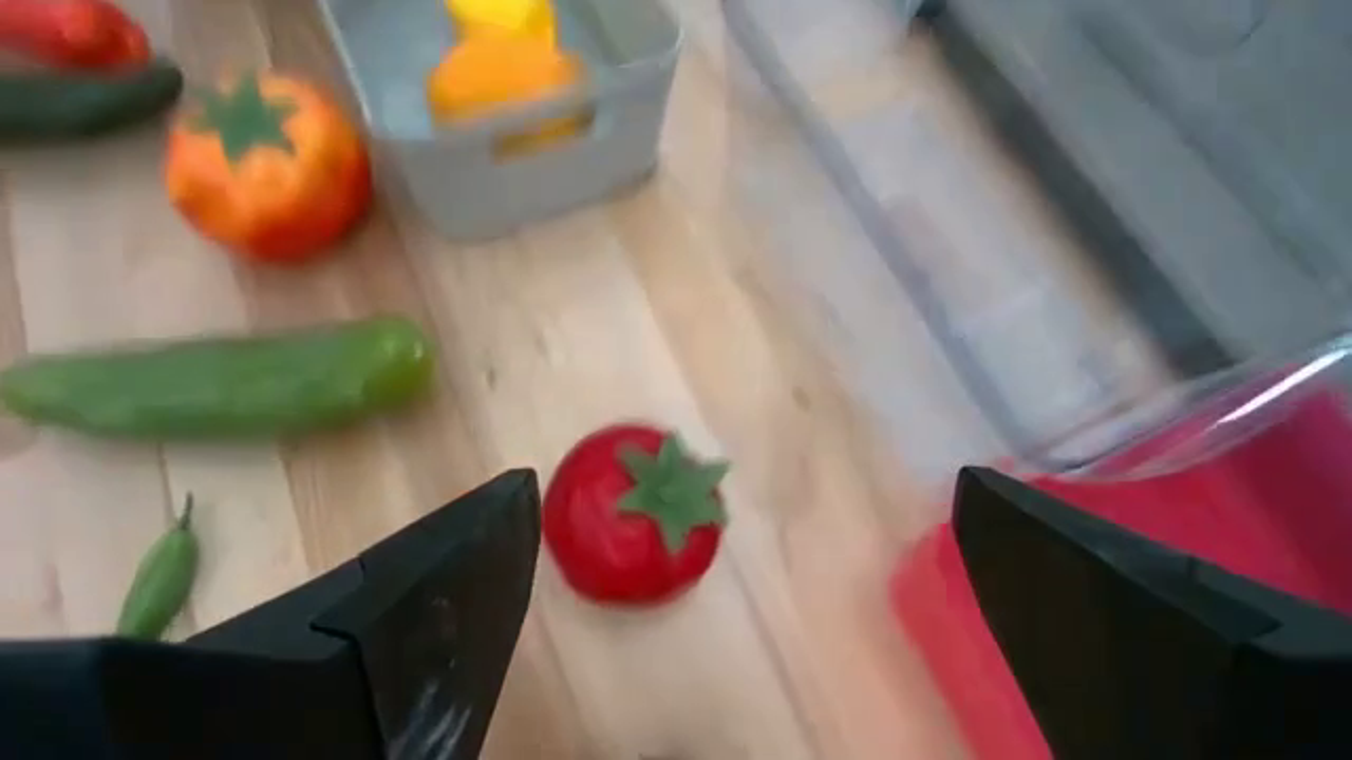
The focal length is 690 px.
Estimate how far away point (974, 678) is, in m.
0.238
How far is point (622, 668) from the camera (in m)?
0.269
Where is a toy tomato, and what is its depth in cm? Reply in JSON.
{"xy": [265, 161], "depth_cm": 28.1}
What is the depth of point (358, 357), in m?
0.268
